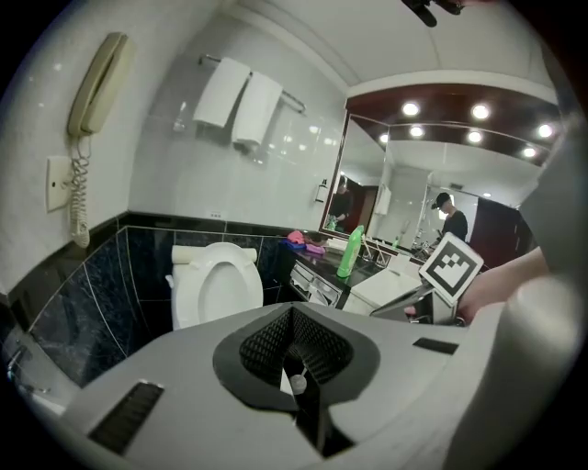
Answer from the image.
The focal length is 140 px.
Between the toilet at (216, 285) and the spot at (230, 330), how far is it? 52.7 cm
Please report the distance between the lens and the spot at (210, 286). 47.9 cm
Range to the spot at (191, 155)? 46.5 cm
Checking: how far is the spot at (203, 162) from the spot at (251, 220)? 36.7 cm
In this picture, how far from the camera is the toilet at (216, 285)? 49.3 cm
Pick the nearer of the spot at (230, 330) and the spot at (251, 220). the spot at (230, 330)
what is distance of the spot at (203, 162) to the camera 50.6 cm
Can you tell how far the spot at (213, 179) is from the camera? 55.5 cm
